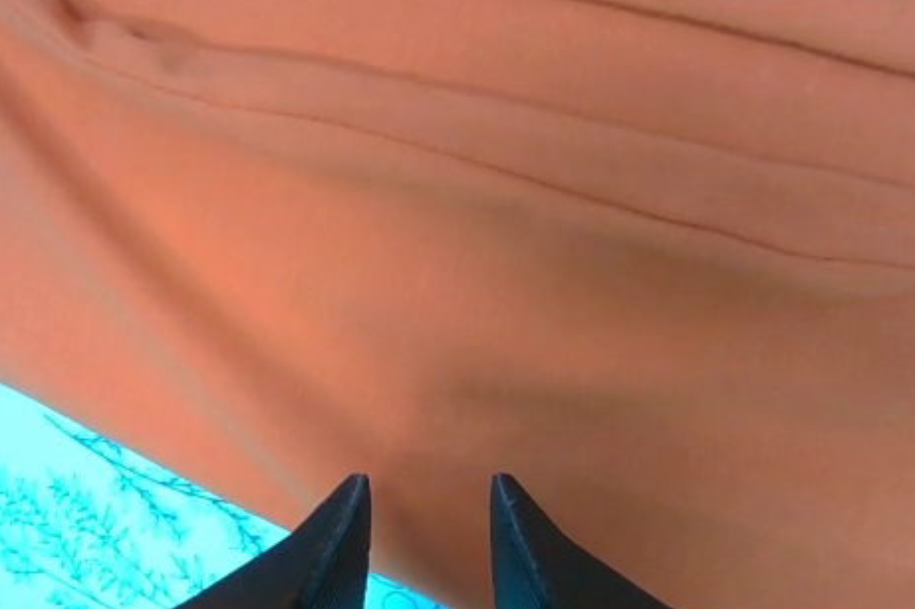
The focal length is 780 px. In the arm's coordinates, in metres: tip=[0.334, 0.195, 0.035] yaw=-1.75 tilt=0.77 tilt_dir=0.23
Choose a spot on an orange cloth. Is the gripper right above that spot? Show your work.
Orange cloth: pixel (661, 213)
Going straight down, the gripper lands at: (460, 466)
Error right in the picture ≈ 0.039 m
Error up in the picture ≈ 0.052 m
Picture right, in the arm's axes = (cos(yaw), sin(yaw)) = (cos(-1.75), sin(-1.75)) = (-0.178, -0.984)
Picture up, in the arm's axes = (-sin(yaw), cos(yaw)) = (0.984, -0.178)
Move = error right × picture right + error up × picture up = 0.039 × (-0.178, -0.984) + 0.052 × (0.984, -0.178) = (0.044, -0.048) m
Goal = tip + move = (0.334, 0.195) + (0.044, -0.048) = (0.378, 0.147) m
Distance to move = √(0.044² + (-0.048)²) = 0.065 m
Lined up (within 0.02 m)? 0.065 ≥ 0.02, so no
